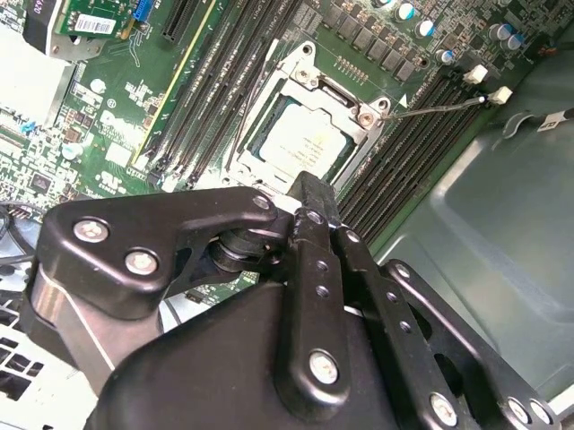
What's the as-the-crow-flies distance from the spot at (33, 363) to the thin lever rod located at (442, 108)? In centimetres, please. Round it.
Around 30 cm, point to point.
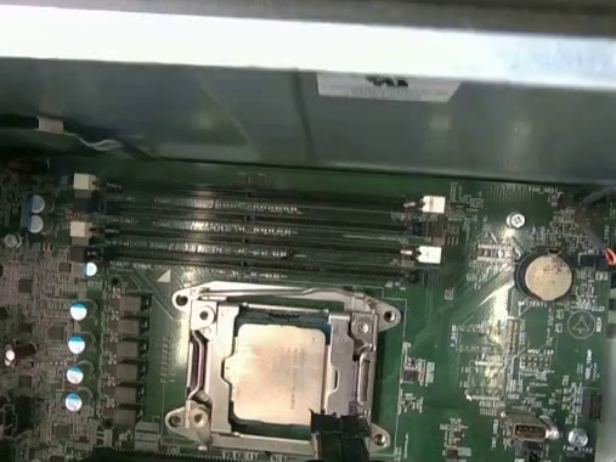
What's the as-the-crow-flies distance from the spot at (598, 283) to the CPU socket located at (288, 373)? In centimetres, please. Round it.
Around 14 cm, point to point.
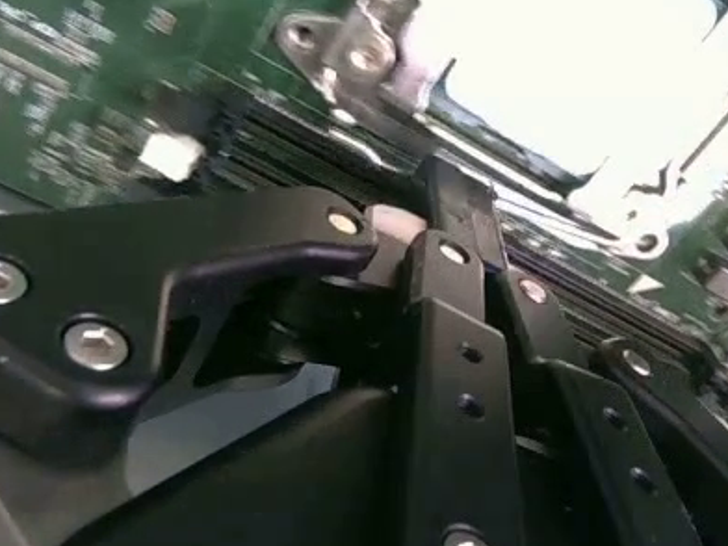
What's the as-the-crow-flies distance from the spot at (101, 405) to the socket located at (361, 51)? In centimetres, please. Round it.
Around 10 cm, point to point.
